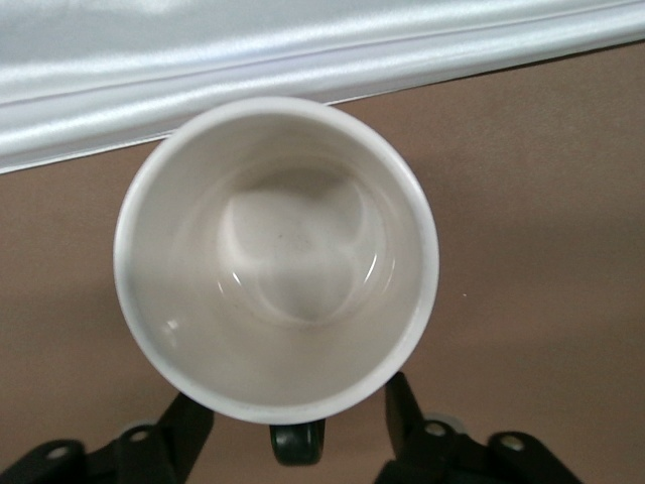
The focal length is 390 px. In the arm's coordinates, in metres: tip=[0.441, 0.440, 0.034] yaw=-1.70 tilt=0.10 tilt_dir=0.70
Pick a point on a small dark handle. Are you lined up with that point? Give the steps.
Small dark handle: at (299, 442)
Spot straight below the gripper: (299, 385)
Gap right in the image ≈ 0.003 m
Gap up in the image ≈ -0.009 m
Image right, in the arm's axes = (cos(yaw), sin(yaw)) = (cos(-1.70), sin(-1.70)) = (-0.129, -0.992)
Image up, in the arm's axes = (-sin(yaw), cos(yaw)) = (0.992, -0.129)
Move = gap right · image right + gap up · image up = 0.003 · (-0.129, -0.992) + (-0.009) · (0.992, -0.129) = (-0.009, -0.002) m
Target = tip + move = (0.441, 0.440) + (-0.009, -0.002) = (0.432, 0.438) m
Length of the move = √((-0.009)² + (-0.002)²) = 0.009 m
Lined up (within 0.02 m)? 0.009 < 0.02, so yes
